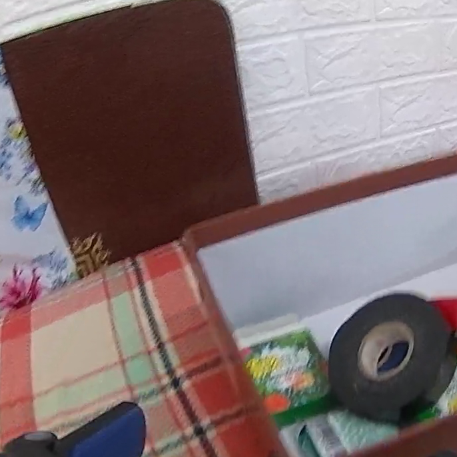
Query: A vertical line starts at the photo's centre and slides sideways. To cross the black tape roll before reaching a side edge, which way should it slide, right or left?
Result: Right.
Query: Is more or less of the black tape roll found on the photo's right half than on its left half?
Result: More.
